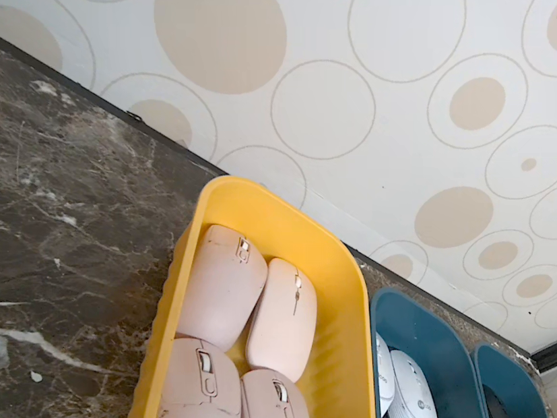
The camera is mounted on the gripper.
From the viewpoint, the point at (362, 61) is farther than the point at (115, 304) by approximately 0.103m.
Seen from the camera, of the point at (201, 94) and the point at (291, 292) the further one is the point at (201, 94).
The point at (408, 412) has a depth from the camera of 0.399m.
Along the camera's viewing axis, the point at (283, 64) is 0.442m out.
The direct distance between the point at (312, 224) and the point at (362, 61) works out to 0.151m.
